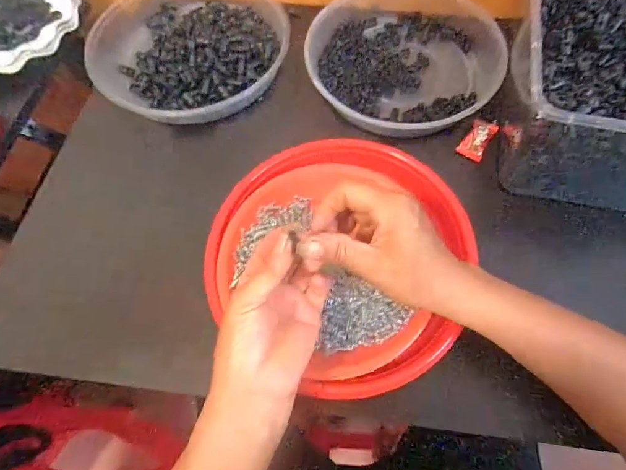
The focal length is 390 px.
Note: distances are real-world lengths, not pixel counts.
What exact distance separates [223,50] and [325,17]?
13.0cm

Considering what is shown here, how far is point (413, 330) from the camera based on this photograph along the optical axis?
32.4 cm

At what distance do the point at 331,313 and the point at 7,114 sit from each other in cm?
46.1

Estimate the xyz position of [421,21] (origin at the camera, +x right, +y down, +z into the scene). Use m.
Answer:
(0.144, -0.280, 0.491)

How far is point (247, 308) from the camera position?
0.258 m

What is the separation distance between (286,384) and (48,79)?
522mm

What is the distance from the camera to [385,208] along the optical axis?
256 millimetres

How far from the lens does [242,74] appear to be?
1.524 feet

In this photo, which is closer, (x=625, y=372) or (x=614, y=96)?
(x=625, y=372)

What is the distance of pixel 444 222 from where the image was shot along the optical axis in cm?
37.3

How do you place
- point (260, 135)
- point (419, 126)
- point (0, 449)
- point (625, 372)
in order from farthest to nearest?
point (0, 449), point (260, 135), point (419, 126), point (625, 372)

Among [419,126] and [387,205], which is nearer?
[387,205]

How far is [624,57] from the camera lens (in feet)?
1.211

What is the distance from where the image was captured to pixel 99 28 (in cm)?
49.2

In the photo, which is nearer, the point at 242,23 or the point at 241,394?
the point at 241,394

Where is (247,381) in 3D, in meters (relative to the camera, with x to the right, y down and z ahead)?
(-0.040, 0.092, 0.255)

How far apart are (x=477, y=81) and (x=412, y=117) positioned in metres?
0.098

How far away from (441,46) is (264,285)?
0.403 metres

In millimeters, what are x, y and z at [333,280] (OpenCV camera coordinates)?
(20, 42, 360)

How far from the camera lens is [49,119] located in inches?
21.28

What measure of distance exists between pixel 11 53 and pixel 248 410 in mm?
543

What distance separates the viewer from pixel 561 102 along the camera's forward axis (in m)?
0.314

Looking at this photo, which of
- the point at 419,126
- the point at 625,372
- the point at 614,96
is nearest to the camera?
the point at 625,372
